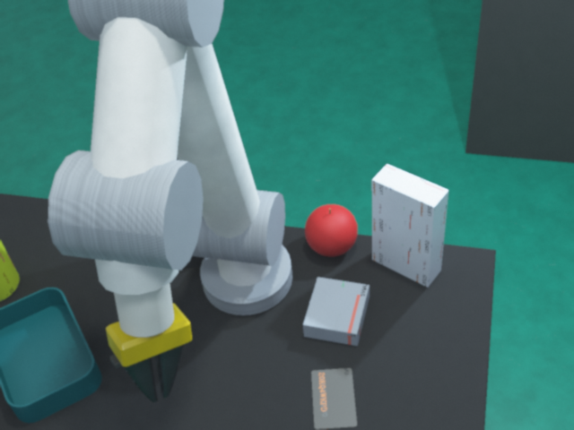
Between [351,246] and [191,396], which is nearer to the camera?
[191,396]

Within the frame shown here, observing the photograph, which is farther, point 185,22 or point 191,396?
point 191,396

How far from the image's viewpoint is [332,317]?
105.6cm

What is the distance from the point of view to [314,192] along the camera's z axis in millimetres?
2207

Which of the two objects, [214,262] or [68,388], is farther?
[214,262]

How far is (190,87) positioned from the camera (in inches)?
30.05

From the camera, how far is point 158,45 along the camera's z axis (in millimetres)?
672

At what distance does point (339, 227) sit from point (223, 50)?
175.5cm

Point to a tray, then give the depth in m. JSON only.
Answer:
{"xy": [44, 356], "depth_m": 1.082}

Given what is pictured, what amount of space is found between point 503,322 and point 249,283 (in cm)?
95.6

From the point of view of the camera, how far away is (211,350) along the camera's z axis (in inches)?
42.11

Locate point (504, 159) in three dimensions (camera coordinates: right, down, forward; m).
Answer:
(0.630, -0.160, 2.234)

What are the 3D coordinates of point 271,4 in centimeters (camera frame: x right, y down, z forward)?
(-6.0, -80.3, 293.0)

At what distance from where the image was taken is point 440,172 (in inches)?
87.38

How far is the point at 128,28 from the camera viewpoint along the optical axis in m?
0.666

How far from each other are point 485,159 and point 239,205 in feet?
4.716

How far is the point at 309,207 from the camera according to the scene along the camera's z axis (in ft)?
7.106

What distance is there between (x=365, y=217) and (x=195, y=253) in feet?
3.690
